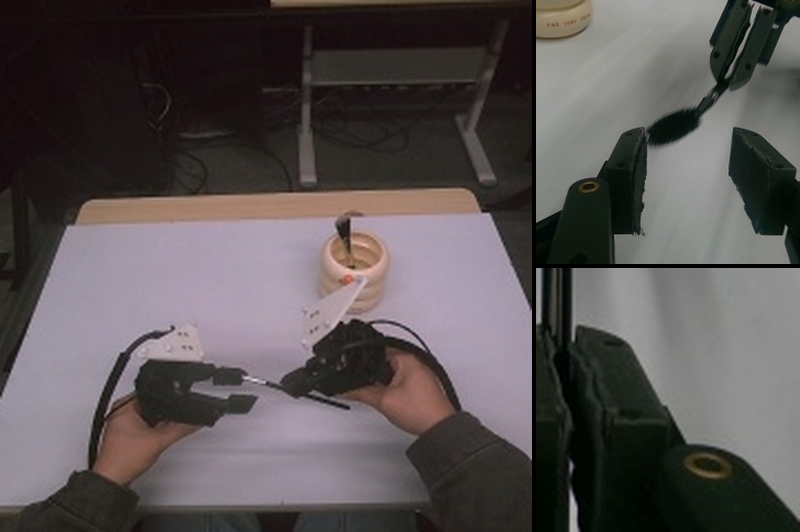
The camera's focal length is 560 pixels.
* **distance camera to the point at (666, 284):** 23cm
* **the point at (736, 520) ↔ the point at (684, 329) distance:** 16cm
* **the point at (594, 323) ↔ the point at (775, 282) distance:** 7cm
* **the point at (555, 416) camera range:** 8cm
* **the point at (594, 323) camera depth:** 22cm
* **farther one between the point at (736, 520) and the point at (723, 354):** the point at (723, 354)
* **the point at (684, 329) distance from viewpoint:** 22cm
